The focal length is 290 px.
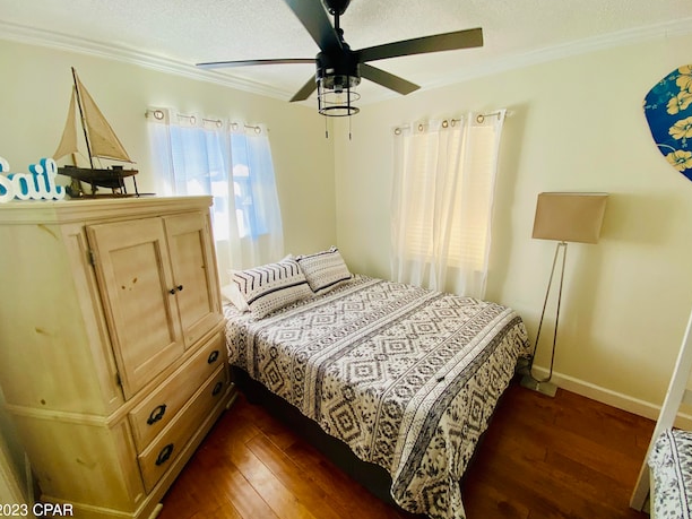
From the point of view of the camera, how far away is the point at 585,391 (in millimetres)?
2190

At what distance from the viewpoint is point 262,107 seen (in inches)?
101

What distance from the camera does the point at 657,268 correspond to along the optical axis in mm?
1837

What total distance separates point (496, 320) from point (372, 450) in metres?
1.25

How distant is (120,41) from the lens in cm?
168

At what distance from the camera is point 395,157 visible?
2.77 m

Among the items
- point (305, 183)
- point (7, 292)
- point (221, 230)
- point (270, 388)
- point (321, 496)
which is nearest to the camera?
point (7, 292)

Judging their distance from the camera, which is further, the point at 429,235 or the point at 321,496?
the point at 429,235

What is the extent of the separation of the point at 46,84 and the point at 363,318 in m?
2.22

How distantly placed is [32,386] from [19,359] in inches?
5.0

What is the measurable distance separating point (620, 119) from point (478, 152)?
807mm

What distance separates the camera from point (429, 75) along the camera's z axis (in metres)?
2.35

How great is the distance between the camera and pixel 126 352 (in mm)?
1235

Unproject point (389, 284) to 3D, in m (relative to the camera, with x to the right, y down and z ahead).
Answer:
(0.41, 0.24, 2.81)

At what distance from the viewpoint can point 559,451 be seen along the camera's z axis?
5.68 feet

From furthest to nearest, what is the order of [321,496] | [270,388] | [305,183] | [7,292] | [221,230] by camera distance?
1. [305,183]
2. [221,230]
3. [270,388]
4. [321,496]
5. [7,292]

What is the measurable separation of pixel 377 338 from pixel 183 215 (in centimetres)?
131

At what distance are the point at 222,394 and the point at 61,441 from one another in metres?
0.84

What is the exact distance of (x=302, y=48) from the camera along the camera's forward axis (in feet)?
5.94

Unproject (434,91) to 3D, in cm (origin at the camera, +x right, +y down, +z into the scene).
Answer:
(74, -140, 248)

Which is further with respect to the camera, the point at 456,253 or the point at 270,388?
the point at 456,253

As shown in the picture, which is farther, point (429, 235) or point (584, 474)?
point (429, 235)

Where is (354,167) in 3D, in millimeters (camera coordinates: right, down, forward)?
(89, -972, 3149)
